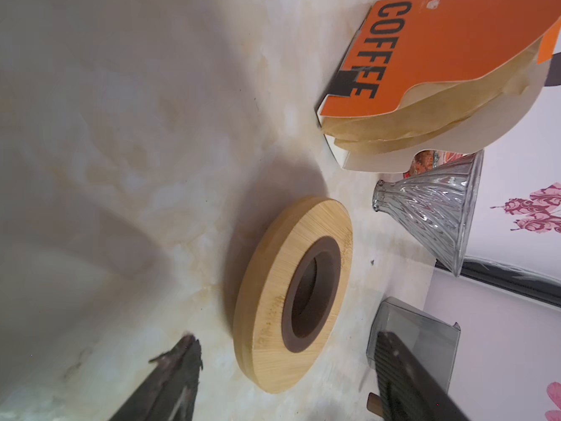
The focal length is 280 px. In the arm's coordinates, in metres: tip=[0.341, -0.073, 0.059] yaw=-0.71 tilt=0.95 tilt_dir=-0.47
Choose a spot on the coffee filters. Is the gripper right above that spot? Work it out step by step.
Coffee filters: at (393, 126)
Where the gripper would land: (190, 298)
Gap right in the picture: about 0.115 m
Gap up in the picture: about 0.064 m
Picture right, in the arm's axes = (cos(yaw), sin(yaw)) = (cos(-0.71), sin(-0.71)) = (0.758, -0.652)
Picture up, in the arm's axes = (-sin(yaw), cos(yaw)) = (0.652, 0.758)
Move = gap right * picture right + gap up * picture up = 0.115 * (0.758, -0.652) + 0.064 * (0.652, 0.758) = (0.129, -0.026) m
New position = tip + move = (0.341, -0.073) + (0.129, -0.026) = (0.470, -0.099) m
Length of the move = sqrt(0.129^2 + (-0.026)^2) = 0.132 m
Lined up (within 0.02 m)? 0.132 >= 0.02, so no
